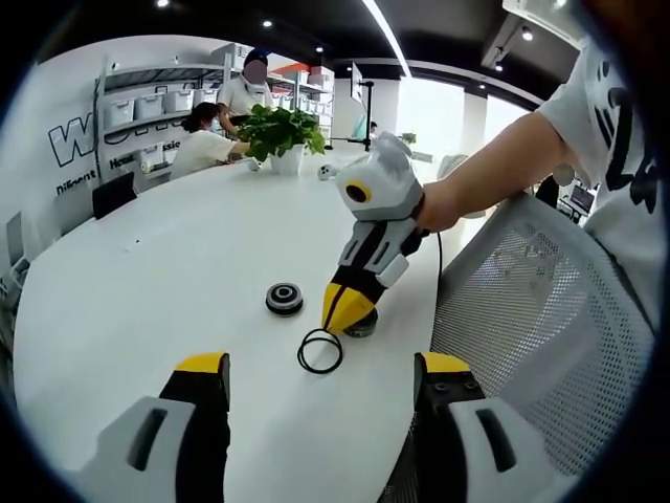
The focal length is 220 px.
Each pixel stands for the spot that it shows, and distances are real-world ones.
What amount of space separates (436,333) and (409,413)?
0.401 feet

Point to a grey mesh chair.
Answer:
(535, 303)

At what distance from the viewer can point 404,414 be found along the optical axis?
15.3 centimetres

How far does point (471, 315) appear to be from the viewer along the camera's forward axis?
0.224 meters

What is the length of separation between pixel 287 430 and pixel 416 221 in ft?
0.720

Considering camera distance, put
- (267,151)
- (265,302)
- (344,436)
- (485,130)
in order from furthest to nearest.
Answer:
(485,130), (267,151), (265,302), (344,436)

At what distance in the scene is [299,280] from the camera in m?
0.304

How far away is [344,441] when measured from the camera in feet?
0.437

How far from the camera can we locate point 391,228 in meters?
0.212

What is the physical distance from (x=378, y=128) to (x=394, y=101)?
819 mm

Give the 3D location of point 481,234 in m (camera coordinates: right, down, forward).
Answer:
(0.226, -0.033, 0.282)

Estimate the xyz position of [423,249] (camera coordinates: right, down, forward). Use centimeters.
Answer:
(17.2, -1.1, 39.4)

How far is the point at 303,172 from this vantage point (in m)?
0.905

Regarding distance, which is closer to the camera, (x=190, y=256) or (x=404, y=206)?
(x=404, y=206)

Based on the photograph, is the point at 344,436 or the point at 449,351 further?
the point at 449,351

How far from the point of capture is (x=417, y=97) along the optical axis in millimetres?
3875

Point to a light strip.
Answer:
(393, 37)

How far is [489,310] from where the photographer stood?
20.2 centimetres

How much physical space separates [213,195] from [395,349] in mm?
693
